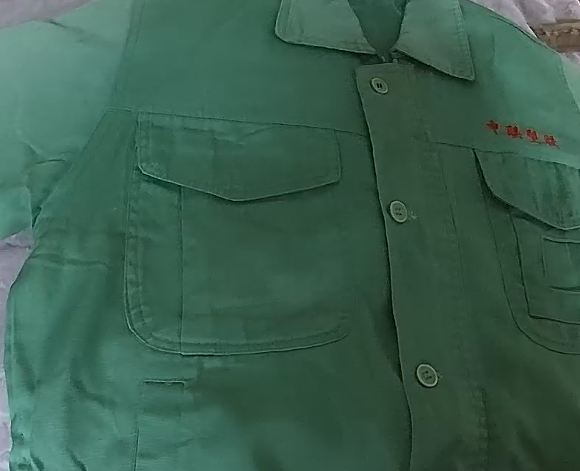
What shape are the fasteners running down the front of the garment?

They are round.

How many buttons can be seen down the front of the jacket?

Three buttons

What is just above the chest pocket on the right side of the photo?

Some small red embroidered characters are just above that pocket.

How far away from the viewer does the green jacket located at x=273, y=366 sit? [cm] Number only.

22.0

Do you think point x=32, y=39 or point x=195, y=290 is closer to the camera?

point x=195, y=290

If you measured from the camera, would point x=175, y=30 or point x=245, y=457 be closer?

point x=245, y=457

